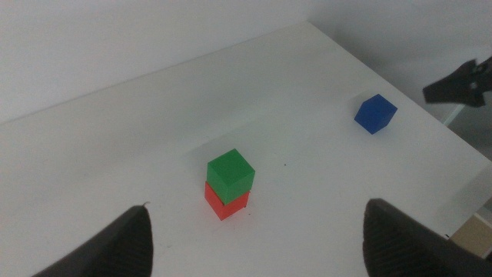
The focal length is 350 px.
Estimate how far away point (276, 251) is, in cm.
52.8
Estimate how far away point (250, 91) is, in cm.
74.8
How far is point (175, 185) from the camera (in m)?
0.583
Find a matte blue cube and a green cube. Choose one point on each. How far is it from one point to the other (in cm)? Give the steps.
Matte blue cube: at (377, 111), depth: about 67.3 cm
Green cube: at (229, 170), depth: about 48.8 cm
Gap across the image: about 29.1 cm
Depth gap = 67.3 - 48.8 = 18.5 cm
Straight-line distance = sqrt(gap across the image^2 + depth gap^2) = sqrt(29.1^2 + 18.5^2) = 34.5 cm
